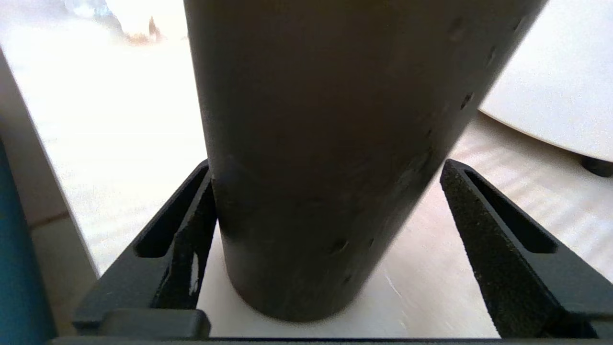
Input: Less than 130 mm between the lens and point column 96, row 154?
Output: Nope
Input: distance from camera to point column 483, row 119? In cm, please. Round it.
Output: Somewhere near 31 cm.
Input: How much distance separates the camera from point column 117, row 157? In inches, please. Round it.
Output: 8 in.
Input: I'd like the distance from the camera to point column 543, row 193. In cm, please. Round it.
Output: Somewhere near 22 cm.
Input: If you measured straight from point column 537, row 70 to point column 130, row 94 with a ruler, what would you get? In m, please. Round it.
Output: Estimated: 0.32 m.
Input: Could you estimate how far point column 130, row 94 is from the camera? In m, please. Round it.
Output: 0.27 m, roughly.
